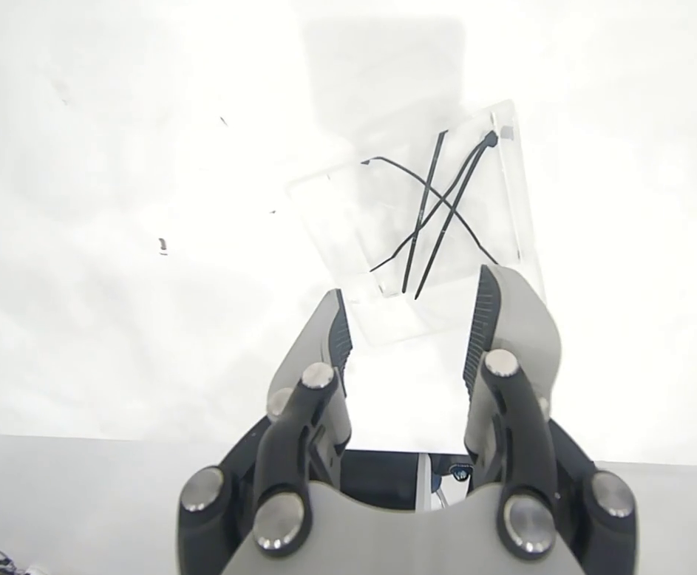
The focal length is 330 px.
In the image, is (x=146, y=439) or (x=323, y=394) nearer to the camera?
(x=323, y=394)

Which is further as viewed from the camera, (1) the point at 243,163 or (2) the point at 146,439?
(2) the point at 146,439

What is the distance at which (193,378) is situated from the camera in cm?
29.9

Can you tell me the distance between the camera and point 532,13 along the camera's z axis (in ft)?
0.39

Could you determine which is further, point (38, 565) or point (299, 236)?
point (38, 565)

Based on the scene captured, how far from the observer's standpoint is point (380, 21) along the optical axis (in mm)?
136

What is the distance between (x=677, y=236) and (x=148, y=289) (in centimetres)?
32.5

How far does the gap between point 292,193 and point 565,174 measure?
143mm

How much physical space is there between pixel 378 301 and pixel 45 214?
203mm

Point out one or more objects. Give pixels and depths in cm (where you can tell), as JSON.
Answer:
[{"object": "bench", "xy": [128, 70], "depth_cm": 17.3}, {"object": "small dark fleck", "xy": [163, 245], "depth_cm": 22.7}, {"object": "clear tray", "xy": [525, 218]}]

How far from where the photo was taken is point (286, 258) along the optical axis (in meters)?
0.21

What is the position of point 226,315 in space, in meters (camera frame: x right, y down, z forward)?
(-0.082, 0.020, 0.251)

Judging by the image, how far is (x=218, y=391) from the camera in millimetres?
303

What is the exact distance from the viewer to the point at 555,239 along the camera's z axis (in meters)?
0.17

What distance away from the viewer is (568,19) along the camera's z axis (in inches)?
4.61

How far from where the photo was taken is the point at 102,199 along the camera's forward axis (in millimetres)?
218

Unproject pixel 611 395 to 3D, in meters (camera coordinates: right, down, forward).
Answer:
(0.198, 0.082, 0.215)

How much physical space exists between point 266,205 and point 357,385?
0.15m
